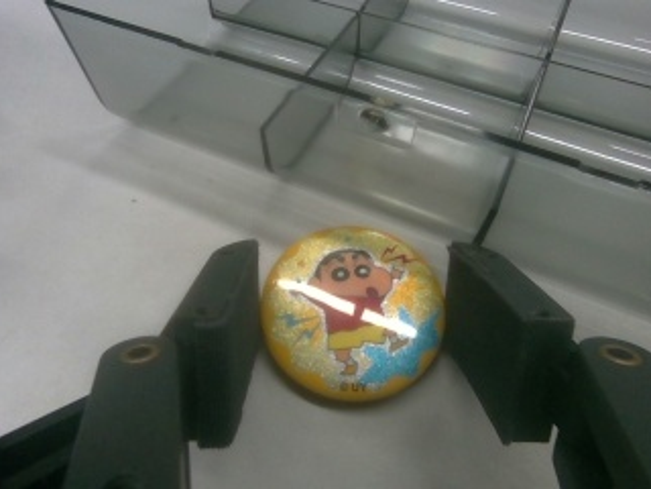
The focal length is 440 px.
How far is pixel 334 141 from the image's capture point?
0.332ft

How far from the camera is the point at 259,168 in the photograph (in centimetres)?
12.8

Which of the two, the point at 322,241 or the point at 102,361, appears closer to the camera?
the point at 102,361

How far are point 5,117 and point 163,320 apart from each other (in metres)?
0.105

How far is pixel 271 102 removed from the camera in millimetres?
100

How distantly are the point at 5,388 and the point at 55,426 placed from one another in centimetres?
5.7

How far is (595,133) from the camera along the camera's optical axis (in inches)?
5.67

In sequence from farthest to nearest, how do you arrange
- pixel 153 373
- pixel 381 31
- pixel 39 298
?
pixel 381 31 → pixel 39 298 → pixel 153 373

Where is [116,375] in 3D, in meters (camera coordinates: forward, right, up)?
(0.059, -0.028, -0.018)

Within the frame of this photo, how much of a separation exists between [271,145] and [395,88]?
61mm

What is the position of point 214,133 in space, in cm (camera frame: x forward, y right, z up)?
(12.2, -3.1, 3.1)

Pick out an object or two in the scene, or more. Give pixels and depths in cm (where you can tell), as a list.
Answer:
- clear grey compartment box (393, 113)
- round yellow cartoon badge (352, 310): 8.7 cm

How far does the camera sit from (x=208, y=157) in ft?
0.464

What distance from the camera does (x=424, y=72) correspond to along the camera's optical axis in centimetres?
15.3

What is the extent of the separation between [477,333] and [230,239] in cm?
7.2

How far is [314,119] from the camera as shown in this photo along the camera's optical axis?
3.87 inches

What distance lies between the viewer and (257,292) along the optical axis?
9.4cm

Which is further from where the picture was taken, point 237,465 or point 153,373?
point 237,465
